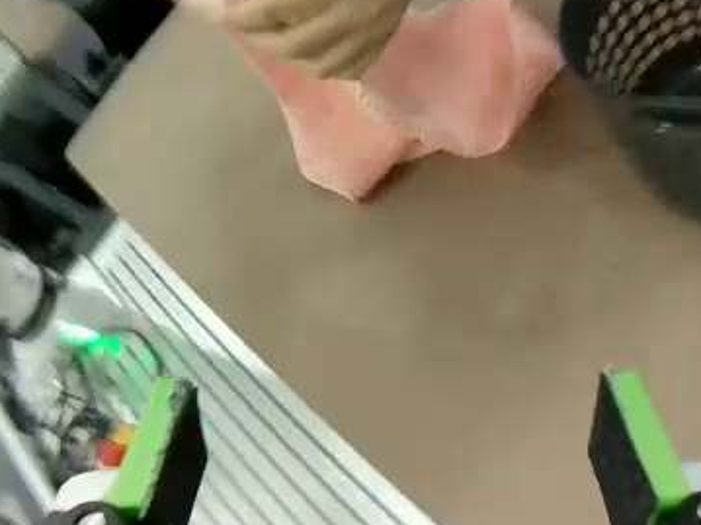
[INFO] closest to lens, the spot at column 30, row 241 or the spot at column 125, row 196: the spot at column 125, row 196
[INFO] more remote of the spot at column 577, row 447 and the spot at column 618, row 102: the spot at column 577, row 447
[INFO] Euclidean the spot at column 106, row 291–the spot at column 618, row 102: 973 mm
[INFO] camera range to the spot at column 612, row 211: 636 mm
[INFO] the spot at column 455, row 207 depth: 727 mm
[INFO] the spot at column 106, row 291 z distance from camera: 1185 mm
